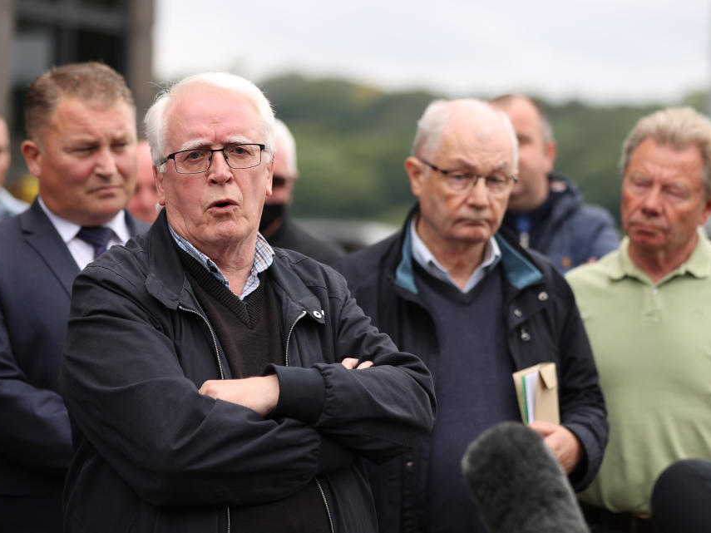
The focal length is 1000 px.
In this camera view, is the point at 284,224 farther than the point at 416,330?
Yes

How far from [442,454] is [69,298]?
144cm

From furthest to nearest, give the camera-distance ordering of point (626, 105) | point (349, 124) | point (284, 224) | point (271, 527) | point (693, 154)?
point (349, 124) > point (626, 105) > point (284, 224) > point (693, 154) > point (271, 527)

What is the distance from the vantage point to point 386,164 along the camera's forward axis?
71.0 m

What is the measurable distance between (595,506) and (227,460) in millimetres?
2190

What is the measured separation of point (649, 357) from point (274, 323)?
6.29ft

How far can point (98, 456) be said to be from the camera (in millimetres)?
2560

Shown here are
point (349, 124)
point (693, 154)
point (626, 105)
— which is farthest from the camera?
point (349, 124)

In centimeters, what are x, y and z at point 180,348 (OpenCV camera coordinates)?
(-46, 22, 263)

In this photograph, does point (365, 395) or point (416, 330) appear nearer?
point (365, 395)

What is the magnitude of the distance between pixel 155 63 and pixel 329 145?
56933 mm

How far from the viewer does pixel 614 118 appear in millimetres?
63604

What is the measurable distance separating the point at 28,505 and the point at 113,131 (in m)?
1.45

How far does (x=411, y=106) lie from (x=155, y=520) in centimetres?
7400

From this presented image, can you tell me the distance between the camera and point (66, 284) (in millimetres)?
3576

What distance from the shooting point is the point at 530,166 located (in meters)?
5.34

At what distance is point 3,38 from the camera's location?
623 inches

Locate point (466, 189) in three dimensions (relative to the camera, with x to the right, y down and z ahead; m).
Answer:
(0.44, -0.30, 3.94)

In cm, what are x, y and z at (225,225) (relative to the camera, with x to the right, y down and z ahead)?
(-36, -11, 279)

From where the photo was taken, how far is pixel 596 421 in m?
3.76

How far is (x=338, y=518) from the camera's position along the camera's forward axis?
2.59 metres

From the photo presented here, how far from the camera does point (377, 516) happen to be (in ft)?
11.4
